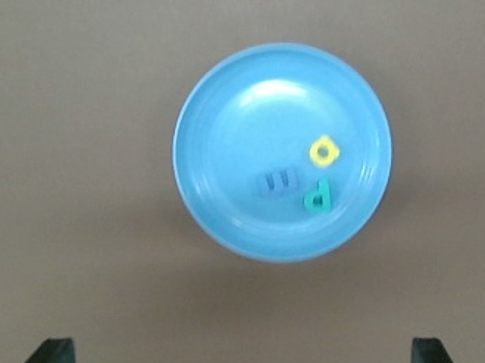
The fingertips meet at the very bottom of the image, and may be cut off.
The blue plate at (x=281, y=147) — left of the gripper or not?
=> nope
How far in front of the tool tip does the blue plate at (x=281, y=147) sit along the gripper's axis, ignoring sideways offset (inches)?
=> 15 in
